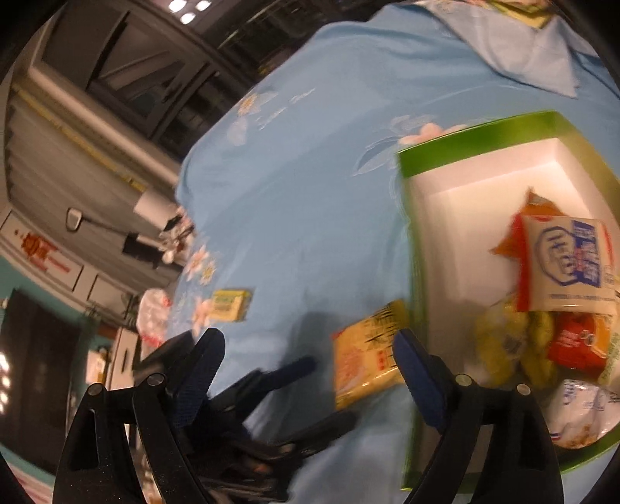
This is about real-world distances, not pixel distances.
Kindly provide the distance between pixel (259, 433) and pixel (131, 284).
2532mm

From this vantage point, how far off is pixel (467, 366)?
146mm

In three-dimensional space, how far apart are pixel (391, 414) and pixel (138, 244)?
1562mm

